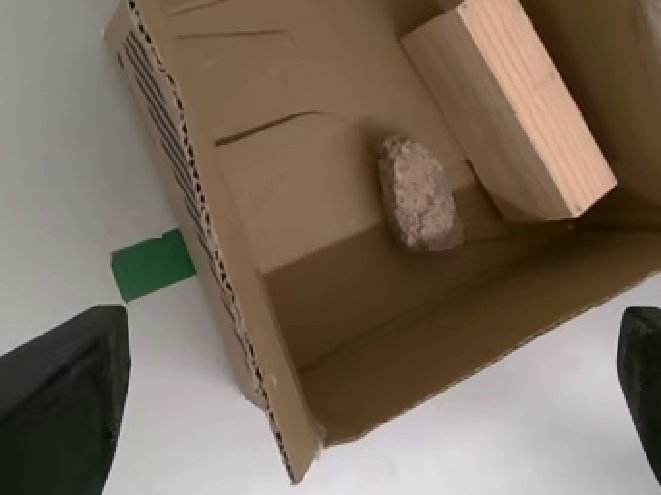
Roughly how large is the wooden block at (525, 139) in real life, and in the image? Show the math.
Physical span ≈ 12.1 cm
Opposite edges: (453, 10), (570, 217)
Span in the image = √((570 - 453)² + (217 - 10)²) = 238 px
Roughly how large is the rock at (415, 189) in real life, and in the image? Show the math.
Physical span ≈ 6.3 cm
Opposite edges: (401, 137), (432, 251)
Span in the image = √((432 - 401)² + (251 - 137)²) = 118 px
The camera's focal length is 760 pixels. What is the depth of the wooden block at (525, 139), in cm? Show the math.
Depth = focal length × physical span / span in the image = 760 × 12.1 / 238 = 38.6 cm
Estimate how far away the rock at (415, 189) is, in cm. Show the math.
Depth = focal length × physical span / span in the image = 760 × 6.3 / 118 = 40.6 cm
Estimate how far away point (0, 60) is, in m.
0.356
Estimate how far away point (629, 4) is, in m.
0.370
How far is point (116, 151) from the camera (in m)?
0.374
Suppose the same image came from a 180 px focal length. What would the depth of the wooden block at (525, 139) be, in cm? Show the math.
Depth = focal length × physical span / span in the image = 180 × 12.1 / 238 = 9.2 cm
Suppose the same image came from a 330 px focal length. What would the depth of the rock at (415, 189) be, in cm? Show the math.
Depth = focal length × physical span / span in the image = 330 × 6.3 / 118 = 17.6 cm
